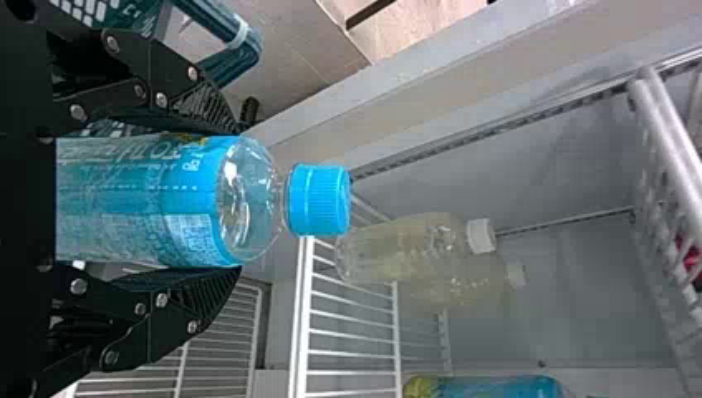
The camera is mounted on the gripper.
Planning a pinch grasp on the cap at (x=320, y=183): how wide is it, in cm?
around 2.8 centimetres
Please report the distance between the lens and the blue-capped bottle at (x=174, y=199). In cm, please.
around 14.0 centimetres
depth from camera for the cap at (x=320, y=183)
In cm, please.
around 16.2 centimetres
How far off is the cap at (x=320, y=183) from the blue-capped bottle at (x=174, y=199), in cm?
around 6.0 centimetres
